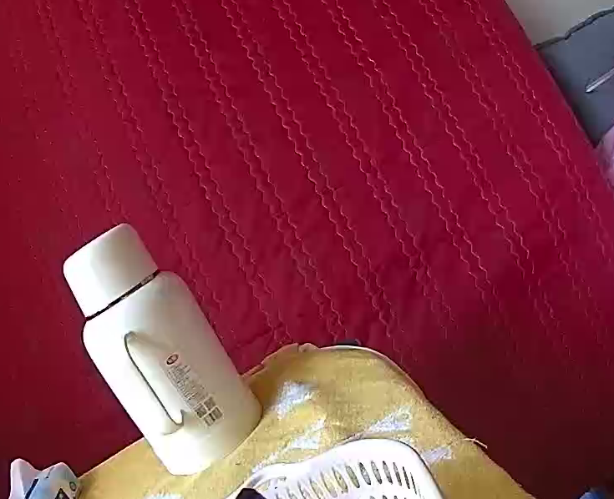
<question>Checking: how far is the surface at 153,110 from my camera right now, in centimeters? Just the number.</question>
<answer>106.7</answer>
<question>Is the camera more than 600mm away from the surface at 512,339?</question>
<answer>Yes.</answer>
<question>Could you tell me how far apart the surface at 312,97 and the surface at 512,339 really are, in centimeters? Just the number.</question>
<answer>65.8</answer>
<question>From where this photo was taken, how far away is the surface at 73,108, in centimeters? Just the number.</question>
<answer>106.8</answer>
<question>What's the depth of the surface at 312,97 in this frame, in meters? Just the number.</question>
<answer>1.063</answer>
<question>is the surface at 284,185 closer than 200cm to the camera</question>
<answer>Yes.</answer>
